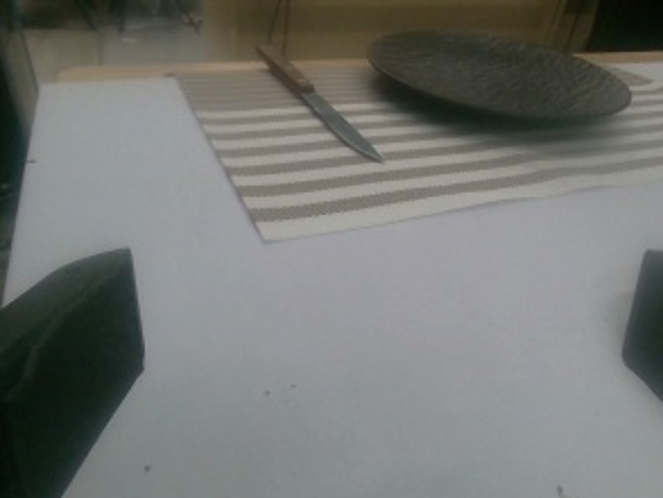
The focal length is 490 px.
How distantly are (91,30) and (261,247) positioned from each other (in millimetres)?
2753

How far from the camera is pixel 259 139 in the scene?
1.017 ft

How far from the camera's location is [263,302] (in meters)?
0.195

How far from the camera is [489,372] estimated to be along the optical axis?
0.177 metres

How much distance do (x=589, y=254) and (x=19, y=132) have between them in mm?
1421

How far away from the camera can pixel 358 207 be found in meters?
0.256

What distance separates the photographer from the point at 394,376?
0.562 ft

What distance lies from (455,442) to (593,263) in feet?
0.438

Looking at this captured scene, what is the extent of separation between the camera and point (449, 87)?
0.394 metres

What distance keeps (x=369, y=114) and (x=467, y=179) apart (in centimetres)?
10.1

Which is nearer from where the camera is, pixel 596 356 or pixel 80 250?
pixel 596 356

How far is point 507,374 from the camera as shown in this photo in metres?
0.177

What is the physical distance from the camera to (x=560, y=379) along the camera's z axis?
17.7 cm

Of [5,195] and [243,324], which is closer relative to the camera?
[243,324]

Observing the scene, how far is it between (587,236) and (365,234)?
119mm

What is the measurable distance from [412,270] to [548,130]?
219 millimetres

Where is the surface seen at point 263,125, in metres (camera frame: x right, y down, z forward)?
(-0.045, -0.082, 0.327)

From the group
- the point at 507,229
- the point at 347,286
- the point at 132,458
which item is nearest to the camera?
the point at 132,458

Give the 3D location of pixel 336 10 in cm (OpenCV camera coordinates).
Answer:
(1.4, -71.4, 147.9)

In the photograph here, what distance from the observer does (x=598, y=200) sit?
29.1 cm

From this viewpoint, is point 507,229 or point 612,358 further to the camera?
point 507,229

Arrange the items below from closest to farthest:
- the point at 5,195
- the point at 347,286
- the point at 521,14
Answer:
the point at 347,286, the point at 5,195, the point at 521,14

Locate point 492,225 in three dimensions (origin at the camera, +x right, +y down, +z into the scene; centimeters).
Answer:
(8.4, -1.2, 25.6)
